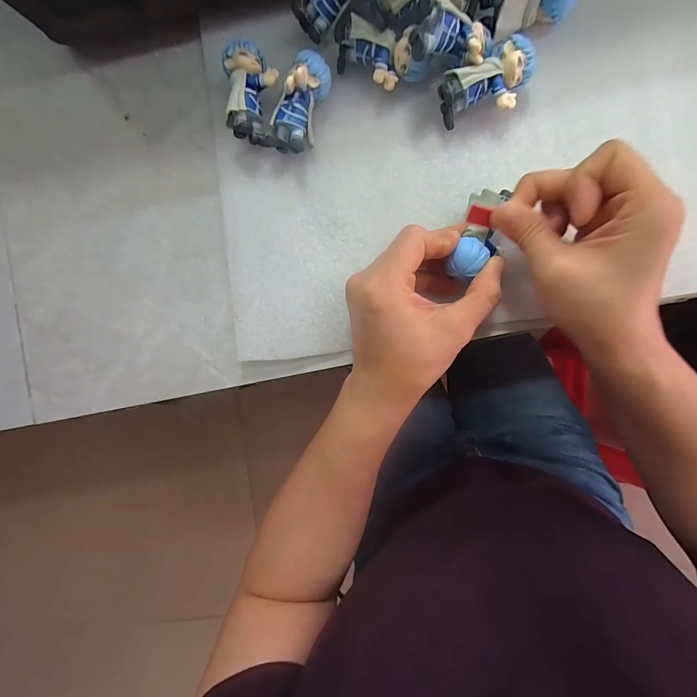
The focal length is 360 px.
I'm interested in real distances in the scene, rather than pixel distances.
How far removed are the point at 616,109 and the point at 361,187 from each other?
178 millimetres

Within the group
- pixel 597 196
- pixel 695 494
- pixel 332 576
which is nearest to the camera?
pixel 597 196

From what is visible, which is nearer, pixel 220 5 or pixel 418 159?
pixel 418 159

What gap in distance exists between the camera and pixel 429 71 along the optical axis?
238mm

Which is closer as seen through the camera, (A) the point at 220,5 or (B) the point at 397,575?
(B) the point at 397,575

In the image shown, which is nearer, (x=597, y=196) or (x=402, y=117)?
(x=597, y=196)

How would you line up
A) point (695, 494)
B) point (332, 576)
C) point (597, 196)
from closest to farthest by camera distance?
point (597, 196)
point (695, 494)
point (332, 576)

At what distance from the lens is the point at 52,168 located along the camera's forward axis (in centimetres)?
28.8

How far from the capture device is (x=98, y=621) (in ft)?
5.15

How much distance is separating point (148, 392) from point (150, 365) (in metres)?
0.02

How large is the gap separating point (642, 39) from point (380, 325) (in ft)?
0.88

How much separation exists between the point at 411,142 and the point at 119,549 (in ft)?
6.56

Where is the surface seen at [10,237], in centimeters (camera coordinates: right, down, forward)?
(-25.9, -8.6, 29.4)

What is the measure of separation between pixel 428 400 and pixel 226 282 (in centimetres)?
34.6

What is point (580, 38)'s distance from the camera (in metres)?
0.24

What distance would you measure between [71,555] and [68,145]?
5.892ft

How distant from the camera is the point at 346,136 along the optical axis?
25.5 cm

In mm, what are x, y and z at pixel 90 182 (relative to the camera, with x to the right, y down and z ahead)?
(-193, -126, 283)

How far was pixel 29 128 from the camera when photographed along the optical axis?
29.0cm

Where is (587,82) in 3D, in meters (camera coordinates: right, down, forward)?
(0.163, -0.181, 0.235)

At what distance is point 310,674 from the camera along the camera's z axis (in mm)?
203

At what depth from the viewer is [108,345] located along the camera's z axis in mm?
279

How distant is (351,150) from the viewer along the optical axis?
0.25 metres
